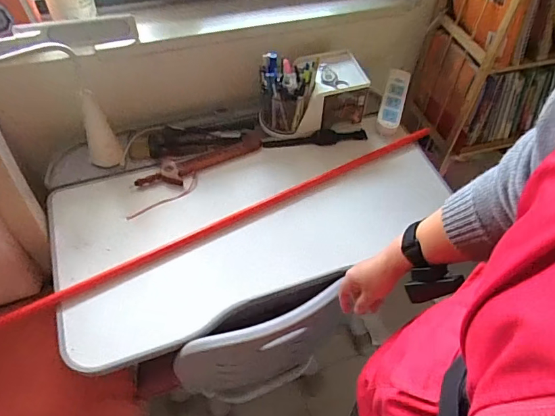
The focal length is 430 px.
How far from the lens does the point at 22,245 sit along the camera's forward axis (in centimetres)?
78.5

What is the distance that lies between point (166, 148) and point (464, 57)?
0.72 meters

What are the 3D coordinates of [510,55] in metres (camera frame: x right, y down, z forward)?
(0.506, -0.332, 0.915)

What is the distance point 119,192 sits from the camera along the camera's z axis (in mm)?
880

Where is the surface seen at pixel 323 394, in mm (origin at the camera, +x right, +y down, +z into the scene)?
(148, 597, 1355)

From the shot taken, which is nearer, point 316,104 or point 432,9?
point 316,104

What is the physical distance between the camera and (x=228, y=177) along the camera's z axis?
921 mm

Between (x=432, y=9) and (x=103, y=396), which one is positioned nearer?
(x=103, y=396)

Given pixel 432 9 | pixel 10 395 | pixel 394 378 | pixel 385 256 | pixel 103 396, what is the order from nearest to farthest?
pixel 394 378 < pixel 385 256 < pixel 10 395 < pixel 103 396 < pixel 432 9

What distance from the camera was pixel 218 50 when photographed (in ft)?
3.11

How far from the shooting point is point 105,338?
71.8cm

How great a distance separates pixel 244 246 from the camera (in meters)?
0.84

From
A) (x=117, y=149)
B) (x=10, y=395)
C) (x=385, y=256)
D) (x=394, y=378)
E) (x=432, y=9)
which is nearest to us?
(x=394, y=378)

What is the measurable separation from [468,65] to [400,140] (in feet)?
0.83

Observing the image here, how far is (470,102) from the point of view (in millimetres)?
995

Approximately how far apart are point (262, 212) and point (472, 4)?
0.62 m

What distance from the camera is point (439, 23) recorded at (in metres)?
1.02

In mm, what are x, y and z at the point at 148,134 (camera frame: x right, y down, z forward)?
(-274, -158, 934)

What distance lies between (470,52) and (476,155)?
0.32m

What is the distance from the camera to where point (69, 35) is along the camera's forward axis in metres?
0.83

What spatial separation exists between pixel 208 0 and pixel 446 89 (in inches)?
24.29

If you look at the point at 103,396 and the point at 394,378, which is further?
the point at 103,396

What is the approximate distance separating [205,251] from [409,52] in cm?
74.4
